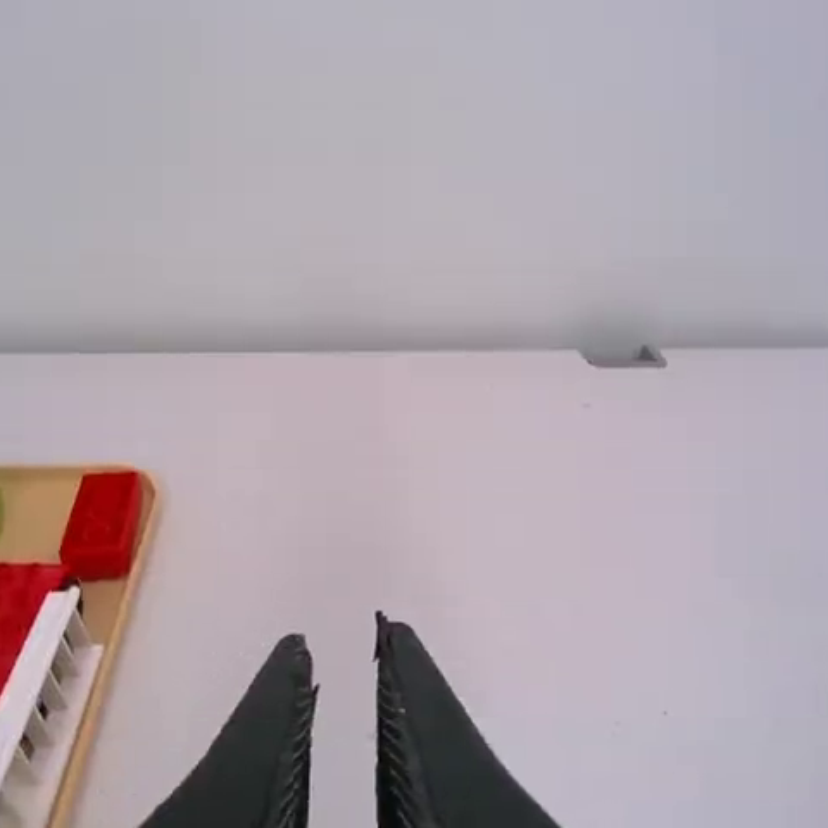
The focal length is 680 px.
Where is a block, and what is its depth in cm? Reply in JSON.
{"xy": [104, 525], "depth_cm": 35.3}
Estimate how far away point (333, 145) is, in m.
0.510
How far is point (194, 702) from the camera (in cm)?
29.5
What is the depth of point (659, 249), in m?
0.562
